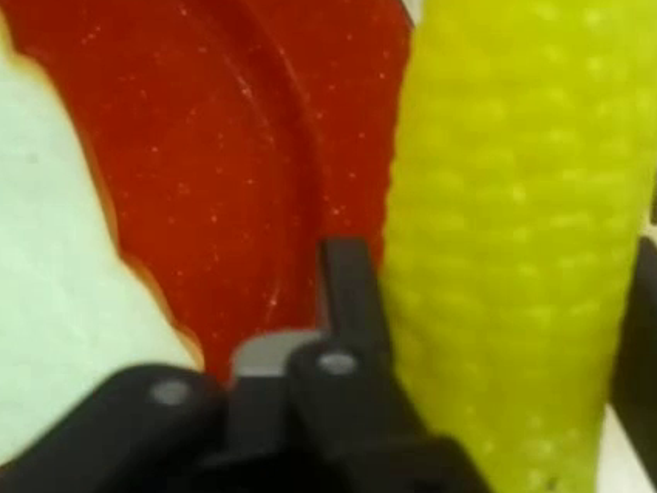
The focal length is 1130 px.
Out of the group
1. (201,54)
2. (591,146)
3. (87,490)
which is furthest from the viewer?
(201,54)

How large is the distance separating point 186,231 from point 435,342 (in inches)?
6.83

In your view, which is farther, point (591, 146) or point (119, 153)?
point (119, 153)

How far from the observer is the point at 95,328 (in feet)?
0.974

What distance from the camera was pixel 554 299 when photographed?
0.143 m

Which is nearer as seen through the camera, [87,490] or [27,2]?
[87,490]

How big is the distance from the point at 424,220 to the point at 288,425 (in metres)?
0.037

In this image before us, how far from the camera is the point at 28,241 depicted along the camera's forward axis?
288mm

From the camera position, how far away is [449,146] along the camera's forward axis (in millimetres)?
142

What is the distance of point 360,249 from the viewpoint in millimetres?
160

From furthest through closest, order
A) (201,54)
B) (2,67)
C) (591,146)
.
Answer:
1. (201,54)
2. (2,67)
3. (591,146)

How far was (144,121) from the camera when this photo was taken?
30.3cm

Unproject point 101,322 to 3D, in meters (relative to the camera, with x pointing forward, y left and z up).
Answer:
(0.297, 0.060, -0.020)

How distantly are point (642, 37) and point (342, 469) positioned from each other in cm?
6.7

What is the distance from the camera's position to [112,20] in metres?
0.294

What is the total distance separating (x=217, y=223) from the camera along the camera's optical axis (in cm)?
31.3

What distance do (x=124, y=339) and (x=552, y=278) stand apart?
0.178m

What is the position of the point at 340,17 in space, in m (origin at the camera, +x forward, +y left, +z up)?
(0.287, -0.003, 0.059)

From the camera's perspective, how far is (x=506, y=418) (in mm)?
148

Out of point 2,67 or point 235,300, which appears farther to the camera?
point 235,300

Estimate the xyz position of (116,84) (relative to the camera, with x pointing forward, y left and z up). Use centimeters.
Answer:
(29.9, 5.7, 4.3)

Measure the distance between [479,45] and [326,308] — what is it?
0.126 ft
